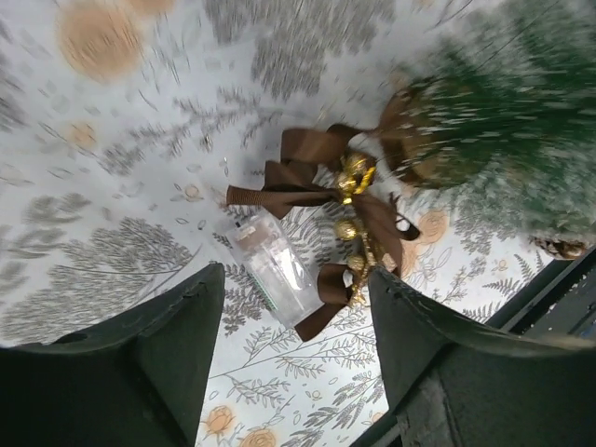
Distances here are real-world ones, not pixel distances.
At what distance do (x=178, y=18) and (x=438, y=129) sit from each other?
157mm

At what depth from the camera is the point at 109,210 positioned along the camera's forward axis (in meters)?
0.209

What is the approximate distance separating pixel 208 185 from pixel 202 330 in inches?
4.98

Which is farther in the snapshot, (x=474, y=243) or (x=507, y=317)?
(x=507, y=317)

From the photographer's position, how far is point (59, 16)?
0.186m

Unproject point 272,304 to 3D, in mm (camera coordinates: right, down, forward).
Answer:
(-17, 50, 235)

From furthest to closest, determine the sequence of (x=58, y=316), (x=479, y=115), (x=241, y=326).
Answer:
(x=241, y=326) → (x=58, y=316) → (x=479, y=115)

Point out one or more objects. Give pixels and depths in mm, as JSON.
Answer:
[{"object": "bow", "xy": [305, 198], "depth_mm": 209}]

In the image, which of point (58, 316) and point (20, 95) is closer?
point (20, 95)

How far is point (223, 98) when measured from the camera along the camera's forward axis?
0.724 feet

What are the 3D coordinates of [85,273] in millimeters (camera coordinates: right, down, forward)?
(-125, 27, 210)

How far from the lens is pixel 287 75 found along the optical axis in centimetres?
23.2

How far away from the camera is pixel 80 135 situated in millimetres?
198

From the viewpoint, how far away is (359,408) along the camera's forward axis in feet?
0.970

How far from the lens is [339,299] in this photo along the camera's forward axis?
0.240 meters

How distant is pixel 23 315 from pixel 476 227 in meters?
0.327

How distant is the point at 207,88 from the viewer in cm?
21.7

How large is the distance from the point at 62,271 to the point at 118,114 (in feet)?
0.313
